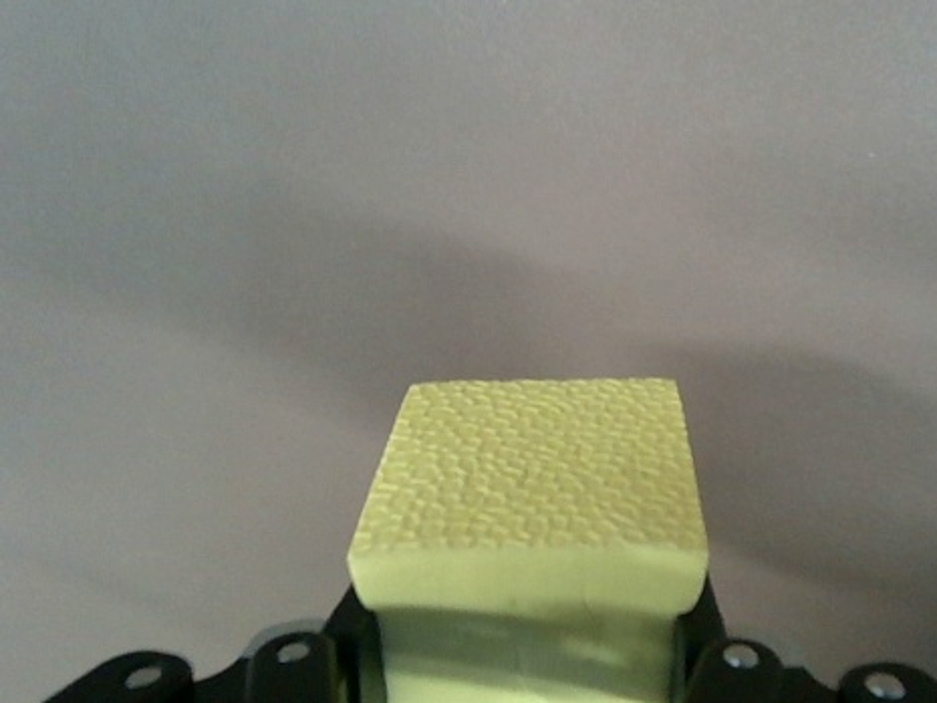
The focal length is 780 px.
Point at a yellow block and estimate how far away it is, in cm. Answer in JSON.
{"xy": [528, 552], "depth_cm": 12.6}
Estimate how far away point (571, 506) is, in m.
0.135
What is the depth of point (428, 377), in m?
0.288
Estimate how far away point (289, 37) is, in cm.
25.5
